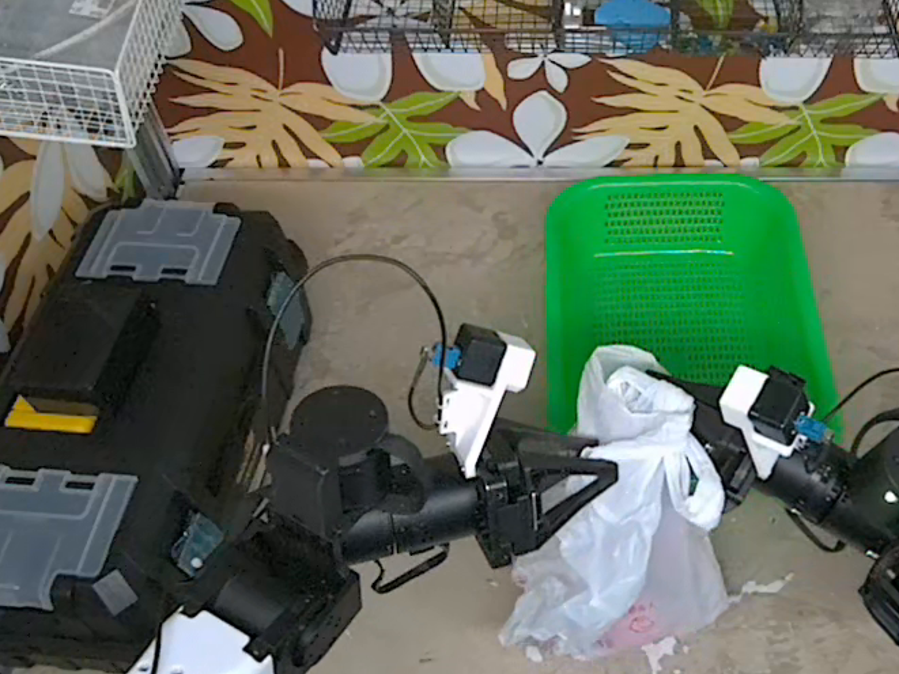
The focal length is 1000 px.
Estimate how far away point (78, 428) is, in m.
0.80
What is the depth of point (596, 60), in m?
1.15
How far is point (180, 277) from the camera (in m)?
0.90
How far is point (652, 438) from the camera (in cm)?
68.6
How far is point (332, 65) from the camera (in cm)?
114.8
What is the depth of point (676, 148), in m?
1.26
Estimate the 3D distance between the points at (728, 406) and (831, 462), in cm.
11.0
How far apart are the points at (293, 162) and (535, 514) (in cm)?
75.8
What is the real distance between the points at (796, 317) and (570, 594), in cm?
40.0
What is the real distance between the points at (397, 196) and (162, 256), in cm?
34.7
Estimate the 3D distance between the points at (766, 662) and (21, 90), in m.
0.78
